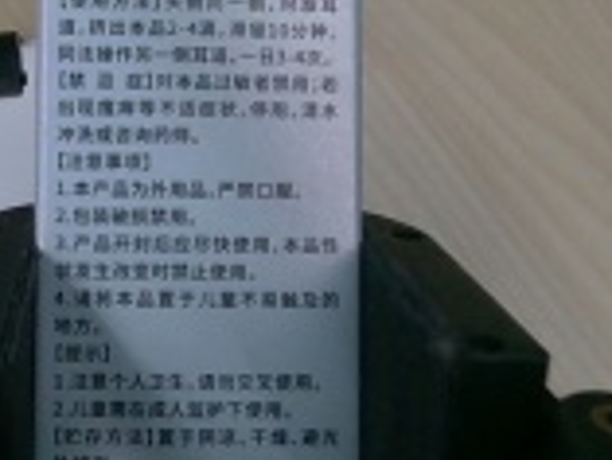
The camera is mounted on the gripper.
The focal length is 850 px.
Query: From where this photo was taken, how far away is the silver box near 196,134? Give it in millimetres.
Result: 76 mm
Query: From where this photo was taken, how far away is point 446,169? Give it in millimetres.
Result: 301 mm
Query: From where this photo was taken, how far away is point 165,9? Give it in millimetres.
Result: 75 mm
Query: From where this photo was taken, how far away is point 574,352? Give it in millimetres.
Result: 301 mm
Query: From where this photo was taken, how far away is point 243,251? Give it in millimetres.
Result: 76 mm
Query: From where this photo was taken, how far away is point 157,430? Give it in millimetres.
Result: 74 mm
